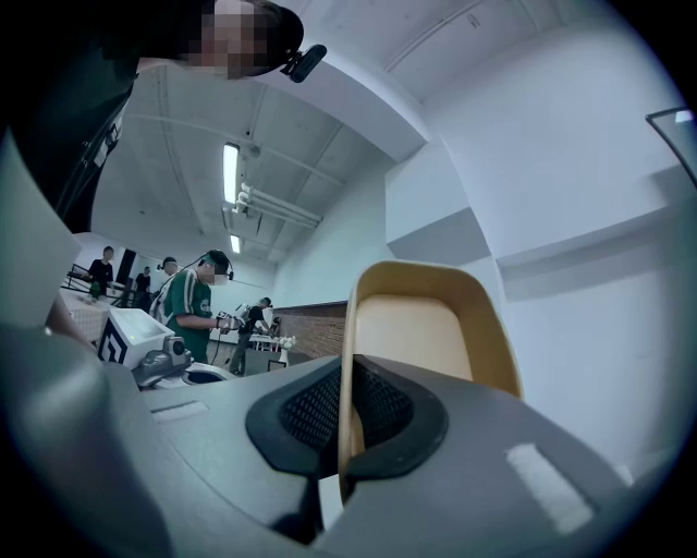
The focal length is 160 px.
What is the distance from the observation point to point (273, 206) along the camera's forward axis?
7.706 ft

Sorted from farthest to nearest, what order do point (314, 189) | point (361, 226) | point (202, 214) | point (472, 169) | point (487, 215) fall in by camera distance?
point (202, 214), point (314, 189), point (361, 226), point (472, 169), point (487, 215)

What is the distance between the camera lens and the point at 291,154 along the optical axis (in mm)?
1860

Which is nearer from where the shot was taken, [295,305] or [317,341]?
[317,341]

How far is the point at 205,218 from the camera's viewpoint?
3.447m

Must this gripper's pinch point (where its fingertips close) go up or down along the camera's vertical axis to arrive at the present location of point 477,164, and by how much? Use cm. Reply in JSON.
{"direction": "up", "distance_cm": 63.9}

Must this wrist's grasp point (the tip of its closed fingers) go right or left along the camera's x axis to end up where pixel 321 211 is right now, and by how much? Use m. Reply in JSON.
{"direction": "left", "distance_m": 0.490}

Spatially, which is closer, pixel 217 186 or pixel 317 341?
pixel 317 341

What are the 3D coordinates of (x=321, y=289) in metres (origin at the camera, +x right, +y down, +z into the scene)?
(-0.331, 0.152, 1.931)

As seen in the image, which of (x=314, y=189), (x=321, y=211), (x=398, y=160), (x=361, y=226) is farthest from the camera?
(x=321, y=211)

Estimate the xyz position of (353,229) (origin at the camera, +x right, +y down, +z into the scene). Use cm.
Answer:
(3.7, -48.1, 164.0)

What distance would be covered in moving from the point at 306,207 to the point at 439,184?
2691mm

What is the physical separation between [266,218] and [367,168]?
2451mm

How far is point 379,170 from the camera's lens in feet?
4.936

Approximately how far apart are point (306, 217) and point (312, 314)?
160.2 cm

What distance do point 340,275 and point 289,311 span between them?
2.458 meters

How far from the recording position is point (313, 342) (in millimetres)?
2121

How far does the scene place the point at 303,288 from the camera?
8.340ft

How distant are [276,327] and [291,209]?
307.4cm

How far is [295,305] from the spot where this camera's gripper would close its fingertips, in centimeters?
276.8

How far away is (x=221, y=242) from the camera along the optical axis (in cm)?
446.8

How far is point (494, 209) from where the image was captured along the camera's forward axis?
1.796ft

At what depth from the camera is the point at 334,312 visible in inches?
71.02

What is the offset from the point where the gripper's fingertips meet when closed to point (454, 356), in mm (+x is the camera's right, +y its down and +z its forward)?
(106, 23, 25)

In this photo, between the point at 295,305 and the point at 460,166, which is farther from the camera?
the point at 295,305

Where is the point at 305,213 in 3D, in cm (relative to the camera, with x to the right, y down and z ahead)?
(-73.5, -105.6, 259.0)

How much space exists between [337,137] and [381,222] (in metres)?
1.338
